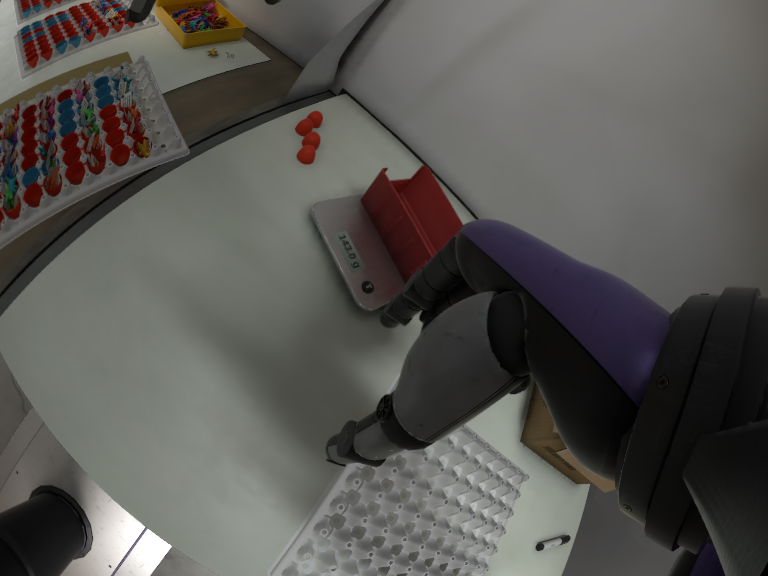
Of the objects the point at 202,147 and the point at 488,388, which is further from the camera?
the point at 202,147

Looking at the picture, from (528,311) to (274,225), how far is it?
353mm

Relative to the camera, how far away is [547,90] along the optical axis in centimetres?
39.6

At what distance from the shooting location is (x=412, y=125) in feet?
1.876

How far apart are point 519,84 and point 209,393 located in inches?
24.82

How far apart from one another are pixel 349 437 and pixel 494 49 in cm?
58.0

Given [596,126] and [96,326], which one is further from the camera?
[596,126]

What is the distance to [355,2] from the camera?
1.389 feet

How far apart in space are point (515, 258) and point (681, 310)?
0.261 ft

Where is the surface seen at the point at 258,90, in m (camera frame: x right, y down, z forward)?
(-0.246, -0.386, 0.489)

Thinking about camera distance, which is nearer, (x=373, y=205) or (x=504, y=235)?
(x=504, y=235)

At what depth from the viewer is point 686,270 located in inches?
16.76

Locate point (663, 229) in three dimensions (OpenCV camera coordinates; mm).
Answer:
(538, -113, 419)

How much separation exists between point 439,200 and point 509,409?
1.248 ft

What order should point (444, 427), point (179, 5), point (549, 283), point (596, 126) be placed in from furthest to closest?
1. point (179, 5)
2. point (596, 126)
3. point (444, 427)
4. point (549, 283)

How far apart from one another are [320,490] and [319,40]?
798mm

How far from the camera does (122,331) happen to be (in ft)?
0.798

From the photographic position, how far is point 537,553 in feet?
1.339

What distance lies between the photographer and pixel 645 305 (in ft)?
0.254

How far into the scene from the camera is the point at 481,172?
0.568 meters

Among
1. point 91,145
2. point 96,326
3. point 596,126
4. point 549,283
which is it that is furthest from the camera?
point 596,126

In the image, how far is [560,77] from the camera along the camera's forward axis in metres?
0.369

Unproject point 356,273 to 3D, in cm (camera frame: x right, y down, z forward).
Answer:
(-3.6, -1.9, 40.8)
